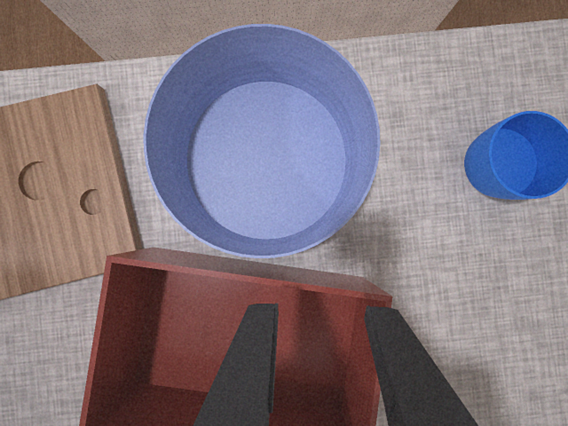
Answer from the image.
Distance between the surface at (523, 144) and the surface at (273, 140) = 0.15 m
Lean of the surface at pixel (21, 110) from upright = 90°
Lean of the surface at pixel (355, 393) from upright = 0°
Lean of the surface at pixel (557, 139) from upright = 2°
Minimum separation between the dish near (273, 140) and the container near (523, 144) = 0.07 m
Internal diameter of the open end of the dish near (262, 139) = 0.10 m
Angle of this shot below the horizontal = 88°
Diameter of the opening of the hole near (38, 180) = 0.02 m
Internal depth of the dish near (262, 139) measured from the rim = 0.04 m
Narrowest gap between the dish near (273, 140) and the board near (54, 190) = 0.04 m
